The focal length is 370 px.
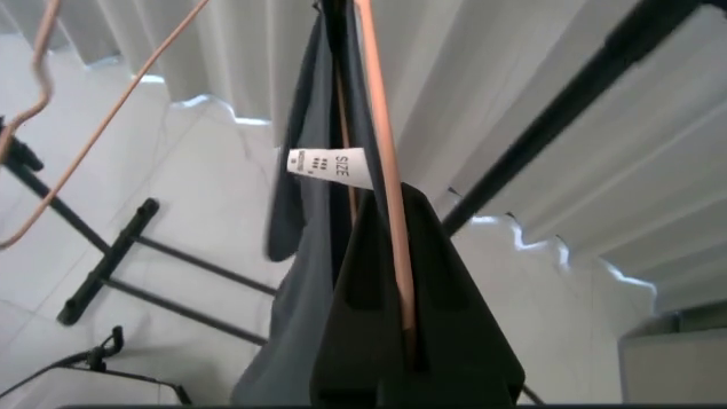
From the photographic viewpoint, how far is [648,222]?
1.174 metres

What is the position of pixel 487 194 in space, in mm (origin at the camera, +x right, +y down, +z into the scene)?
(117, -10, 352)

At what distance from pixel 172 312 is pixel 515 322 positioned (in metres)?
1.108

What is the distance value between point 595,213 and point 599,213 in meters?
0.011

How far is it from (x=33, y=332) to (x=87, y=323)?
123 mm

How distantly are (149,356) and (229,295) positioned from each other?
256 millimetres

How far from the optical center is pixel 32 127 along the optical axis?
1216mm

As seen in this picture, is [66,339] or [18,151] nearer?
[18,151]

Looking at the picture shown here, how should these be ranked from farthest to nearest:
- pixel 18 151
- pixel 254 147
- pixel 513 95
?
1. pixel 254 147
2. pixel 513 95
3. pixel 18 151

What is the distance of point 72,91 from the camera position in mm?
1308

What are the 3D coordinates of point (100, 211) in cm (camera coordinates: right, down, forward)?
(-82.2, 2.1, 114.1)

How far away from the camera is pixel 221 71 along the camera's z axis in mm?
1291

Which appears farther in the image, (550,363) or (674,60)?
(550,363)

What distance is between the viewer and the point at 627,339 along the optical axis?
1.332m

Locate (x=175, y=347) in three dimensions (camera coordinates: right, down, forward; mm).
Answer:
(-520, 396, 1016)

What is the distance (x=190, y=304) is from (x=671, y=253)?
156.5cm

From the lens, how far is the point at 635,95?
85.5 centimetres

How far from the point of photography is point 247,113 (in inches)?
54.59

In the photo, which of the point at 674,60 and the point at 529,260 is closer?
the point at 674,60

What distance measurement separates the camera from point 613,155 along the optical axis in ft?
3.316

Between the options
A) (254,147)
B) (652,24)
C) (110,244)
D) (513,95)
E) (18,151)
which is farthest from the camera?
(254,147)

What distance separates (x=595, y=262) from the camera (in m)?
1.472

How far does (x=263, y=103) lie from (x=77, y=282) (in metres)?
0.799
